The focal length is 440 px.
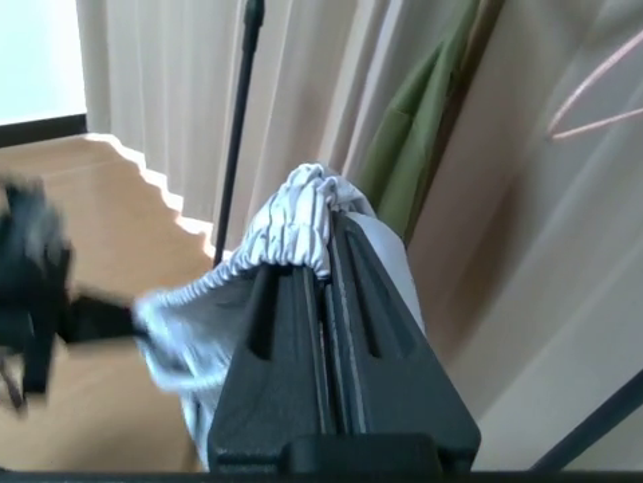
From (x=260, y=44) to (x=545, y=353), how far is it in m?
0.787

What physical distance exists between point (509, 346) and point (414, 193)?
1.194 ft

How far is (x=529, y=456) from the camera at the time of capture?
0.861 metres

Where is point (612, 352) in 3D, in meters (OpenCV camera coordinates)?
(0.435, 0.166, 0.692)

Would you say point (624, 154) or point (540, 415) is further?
point (540, 415)

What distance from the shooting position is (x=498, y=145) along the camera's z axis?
674 millimetres

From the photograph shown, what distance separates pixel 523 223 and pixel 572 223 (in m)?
0.066

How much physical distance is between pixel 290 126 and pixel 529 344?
58.7cm

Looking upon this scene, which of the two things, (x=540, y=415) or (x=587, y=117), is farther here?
(x=540, y=415)

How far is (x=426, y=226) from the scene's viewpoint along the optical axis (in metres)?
0.812

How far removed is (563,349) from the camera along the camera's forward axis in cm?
73.6

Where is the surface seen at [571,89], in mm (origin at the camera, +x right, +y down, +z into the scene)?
(321, -196, 593)

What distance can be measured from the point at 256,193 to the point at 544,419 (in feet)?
2.471

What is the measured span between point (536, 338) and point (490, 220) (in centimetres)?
21.4

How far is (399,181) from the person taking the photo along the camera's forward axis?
2.050ft

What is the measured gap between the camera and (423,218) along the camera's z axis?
810 millimetres

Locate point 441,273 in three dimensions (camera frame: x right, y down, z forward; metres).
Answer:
(0.219, 0.059, 0.828)

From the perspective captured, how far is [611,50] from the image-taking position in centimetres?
55.2

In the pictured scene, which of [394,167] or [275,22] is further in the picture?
[275,22]

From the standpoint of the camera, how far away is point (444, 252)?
2.649 ft

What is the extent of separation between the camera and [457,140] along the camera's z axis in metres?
0.709
